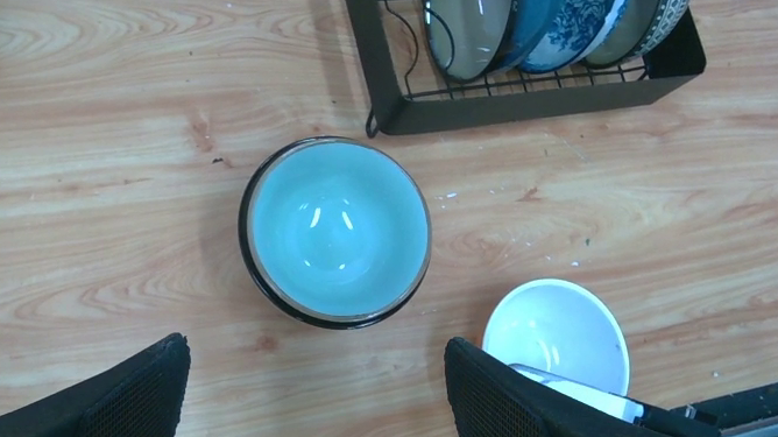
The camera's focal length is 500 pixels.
- TCP-closest the teal bowl at [334, 211] or the blue-patterned bowl at [550, 49]: the teal bowl
- remaining stroke from the jaw tips to the dish rack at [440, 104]: 0.242 metres
- the dish rack offset from gripper (L/R): right by 0.083 metres
